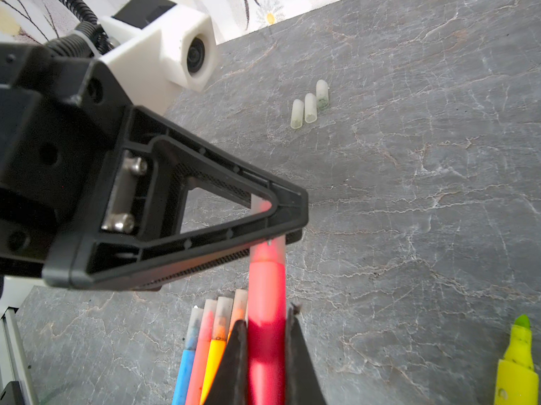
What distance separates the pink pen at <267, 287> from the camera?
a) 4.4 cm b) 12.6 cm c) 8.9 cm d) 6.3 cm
c
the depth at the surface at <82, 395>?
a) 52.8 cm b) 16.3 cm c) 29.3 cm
c
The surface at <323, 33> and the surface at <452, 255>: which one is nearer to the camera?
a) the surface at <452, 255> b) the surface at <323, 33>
a
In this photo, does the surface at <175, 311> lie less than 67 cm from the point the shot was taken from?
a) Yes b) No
a
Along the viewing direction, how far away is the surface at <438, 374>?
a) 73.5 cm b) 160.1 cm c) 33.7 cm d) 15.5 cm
d
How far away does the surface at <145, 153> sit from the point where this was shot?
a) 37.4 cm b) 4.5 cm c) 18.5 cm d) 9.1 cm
d
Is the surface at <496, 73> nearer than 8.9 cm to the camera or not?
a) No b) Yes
a
